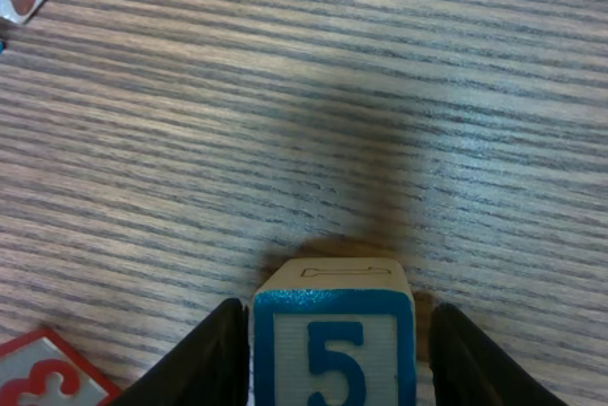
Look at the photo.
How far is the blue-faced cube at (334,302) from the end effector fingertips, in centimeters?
2.0 cm
